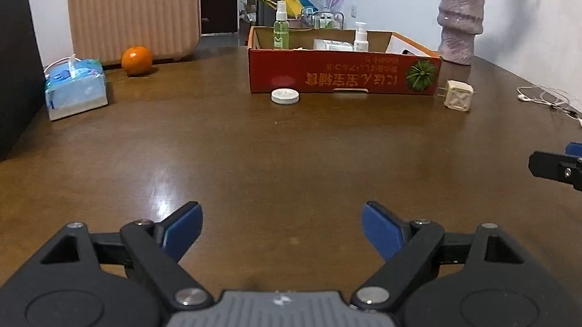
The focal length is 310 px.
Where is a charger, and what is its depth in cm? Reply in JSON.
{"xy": [458, 96], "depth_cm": 44.6}
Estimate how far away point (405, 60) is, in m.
0.470
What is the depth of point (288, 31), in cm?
62.6
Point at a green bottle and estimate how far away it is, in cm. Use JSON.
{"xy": [281, 27], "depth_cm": 61.2}
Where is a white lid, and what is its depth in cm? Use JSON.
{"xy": [285, 95], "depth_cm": 45.3}
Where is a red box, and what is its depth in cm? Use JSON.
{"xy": [343, 70], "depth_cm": 47.4}
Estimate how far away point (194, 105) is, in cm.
44.0
